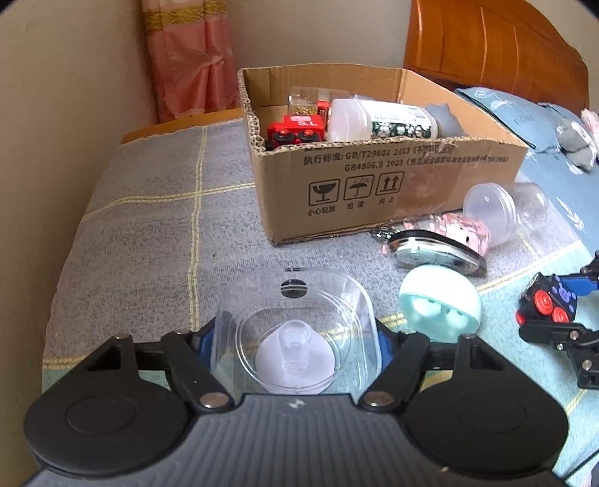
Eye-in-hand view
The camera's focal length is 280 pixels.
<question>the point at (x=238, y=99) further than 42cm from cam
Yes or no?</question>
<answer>yes</answer>
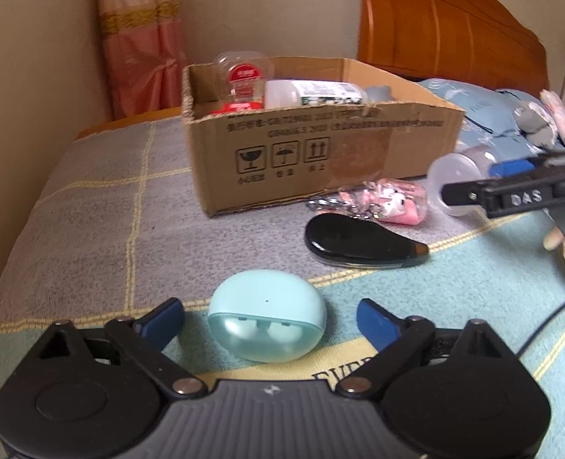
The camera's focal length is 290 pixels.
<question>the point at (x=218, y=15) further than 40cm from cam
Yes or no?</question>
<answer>yes</answer>
